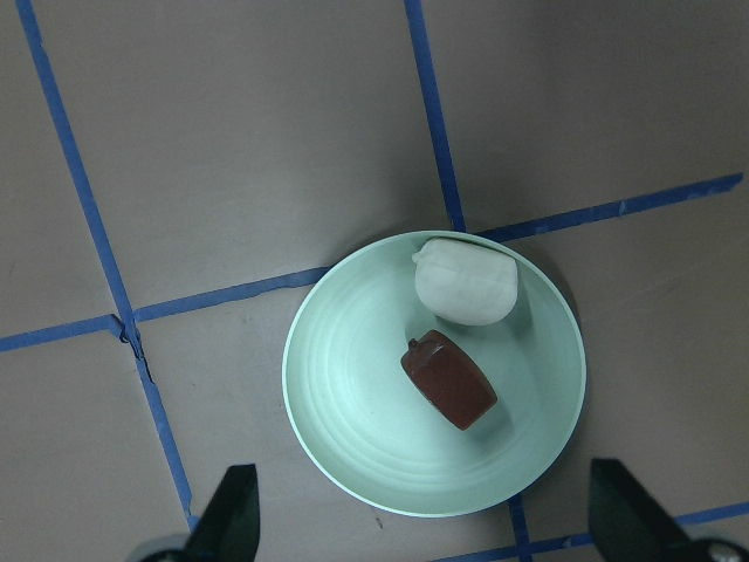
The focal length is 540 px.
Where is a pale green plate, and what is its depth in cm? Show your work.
Pixel: (380, 441)
Endpoints: (283, 373), (584, 373)
Apparent size = 584 − 283 = 301 px
Real size ≈ 19.7 cm
Distance from the camera = focal length × real size / apparent size = 540 × 19.7 / 301 = 35.3 cm
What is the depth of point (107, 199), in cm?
36.7
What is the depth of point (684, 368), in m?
0.378
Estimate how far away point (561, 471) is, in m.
0.396
